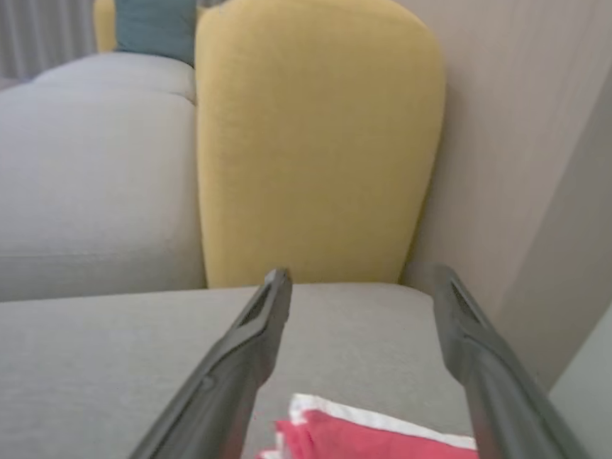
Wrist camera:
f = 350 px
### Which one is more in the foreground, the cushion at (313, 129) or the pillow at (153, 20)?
The cushion

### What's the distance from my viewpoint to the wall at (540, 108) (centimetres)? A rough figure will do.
Approx. 33 centimetres

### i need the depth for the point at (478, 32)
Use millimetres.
Approx. 424 millimetres

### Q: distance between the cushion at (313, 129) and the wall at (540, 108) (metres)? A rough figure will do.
Approx. 0.24 metres

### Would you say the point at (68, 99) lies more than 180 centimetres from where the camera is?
No

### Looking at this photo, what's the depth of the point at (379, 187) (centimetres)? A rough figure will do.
Approx. 46 centimetres

